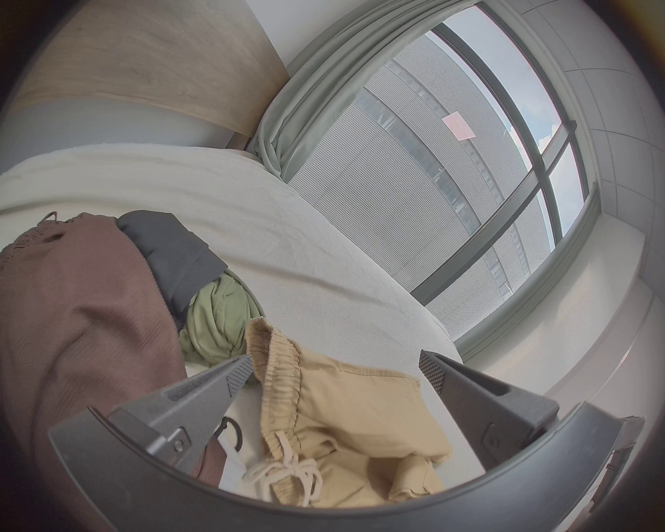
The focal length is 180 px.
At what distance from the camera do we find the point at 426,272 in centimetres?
134.1

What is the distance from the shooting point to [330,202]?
1.111 meters

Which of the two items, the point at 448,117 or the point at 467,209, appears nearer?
the point at 448,117

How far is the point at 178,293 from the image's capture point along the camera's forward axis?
0.456 feet

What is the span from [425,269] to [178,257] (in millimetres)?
1480

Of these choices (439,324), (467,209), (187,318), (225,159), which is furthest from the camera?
(439,324)

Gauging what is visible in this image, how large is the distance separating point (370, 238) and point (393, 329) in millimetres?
778

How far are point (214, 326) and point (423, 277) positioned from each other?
148.2 centimetres

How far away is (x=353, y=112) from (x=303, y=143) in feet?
1.231

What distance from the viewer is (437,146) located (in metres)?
0.923

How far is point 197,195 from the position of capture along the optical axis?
1.035ft

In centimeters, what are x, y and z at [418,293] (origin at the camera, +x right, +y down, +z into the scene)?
(70.6, 21.9, 137.0)

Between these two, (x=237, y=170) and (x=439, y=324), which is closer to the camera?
(x=237, y=170)

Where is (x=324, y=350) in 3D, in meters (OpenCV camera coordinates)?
(-0.013, 0.143, 0.290)

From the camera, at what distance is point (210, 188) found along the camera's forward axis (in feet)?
1.203

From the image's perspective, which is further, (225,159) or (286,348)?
(225,159)

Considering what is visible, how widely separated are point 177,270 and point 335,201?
41.83 inches

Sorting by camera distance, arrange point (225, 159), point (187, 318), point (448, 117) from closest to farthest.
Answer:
point (187, 318)
point (225, 159)
point (448, 117)

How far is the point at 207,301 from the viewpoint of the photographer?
6.32 inches

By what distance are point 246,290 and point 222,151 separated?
69.2 cm

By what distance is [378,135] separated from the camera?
0.918 meters

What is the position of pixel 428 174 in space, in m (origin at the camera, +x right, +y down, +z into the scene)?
(0.630, -0.599, 1.014)

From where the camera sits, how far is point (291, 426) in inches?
4.64
